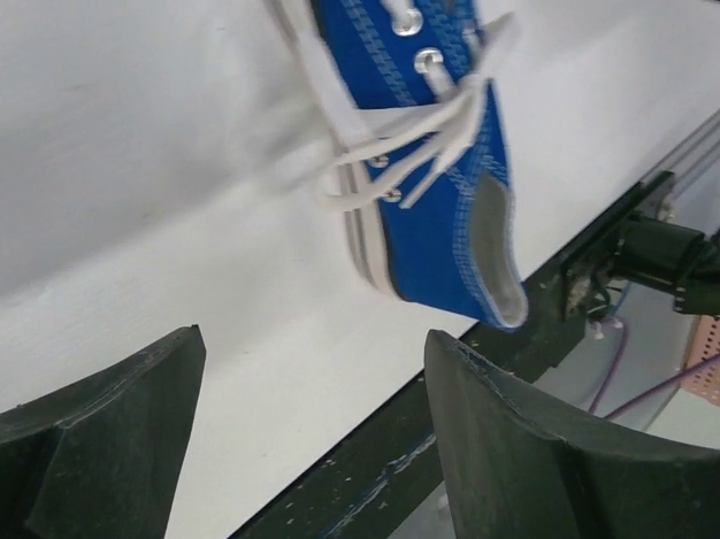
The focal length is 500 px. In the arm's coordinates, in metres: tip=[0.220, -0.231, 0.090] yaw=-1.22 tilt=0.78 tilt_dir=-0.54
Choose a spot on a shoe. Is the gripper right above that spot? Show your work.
Shoe: at (434, 218)
Where the gripper would land: (197, 252)
Offset right in the picture ≈ 0.086 m
Offset up in the picture ≈ 0.012 m
Picture right, in the arm's axes = (cos(yaw), sin(yaw)) = (cos(-1.22), sin(-1.22)) = (0.344, -0.939)
Picture up, in the arm's axes = (-sin(yaw), cos(yaw)) = (0.939, 0.344)
Move = offset right × picture right + offset up × picture up = 0.086 × (0.344, -0.939) + 0.012 × (0.939, 0.344) = (0.041, -0.077) m
Target = tip + move = (0.220, -0.231) + (0.041, -0.077) = (0.261, -0.308) m
Length of the move = √(0.041² + (-0.077)²) = 0.087 m
Lined up (within 0.02 m)? 0.087 ≥ 0.02, so no
